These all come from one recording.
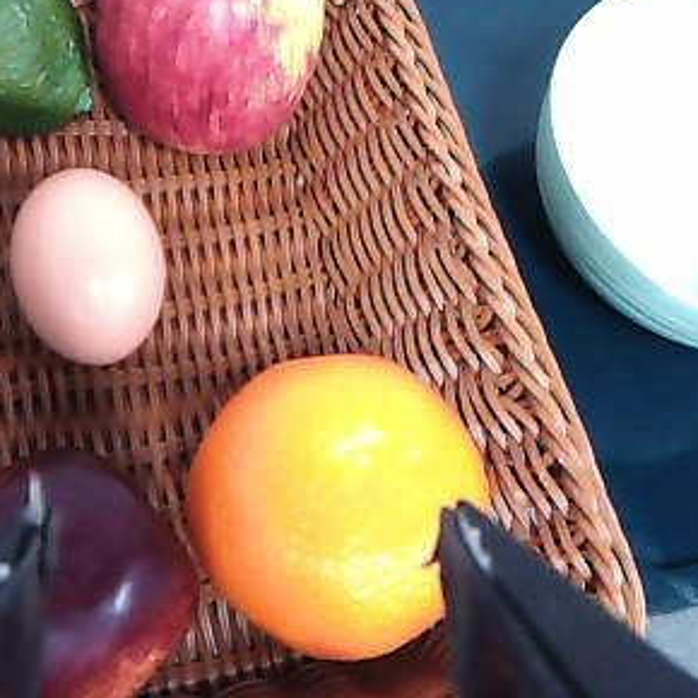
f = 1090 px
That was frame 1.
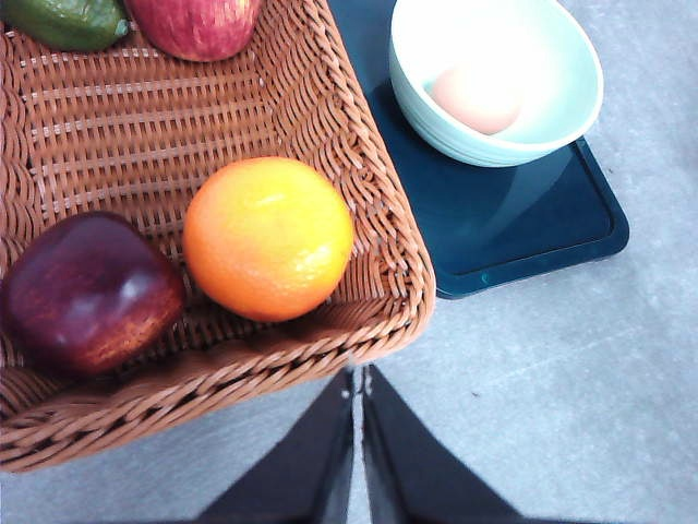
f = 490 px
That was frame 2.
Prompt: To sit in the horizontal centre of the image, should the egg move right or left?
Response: left

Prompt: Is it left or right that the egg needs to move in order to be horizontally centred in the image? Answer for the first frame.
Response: right

